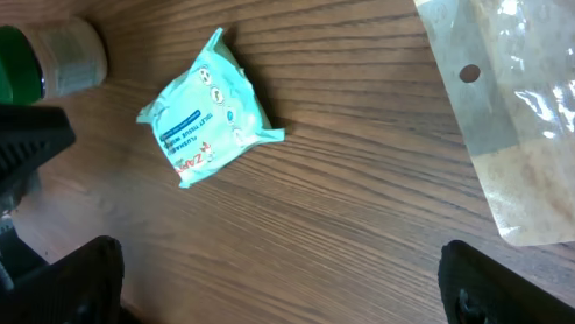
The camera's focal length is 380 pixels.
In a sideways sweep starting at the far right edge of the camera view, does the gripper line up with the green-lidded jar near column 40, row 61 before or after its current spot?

after

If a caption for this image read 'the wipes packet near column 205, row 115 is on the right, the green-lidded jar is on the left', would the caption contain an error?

no

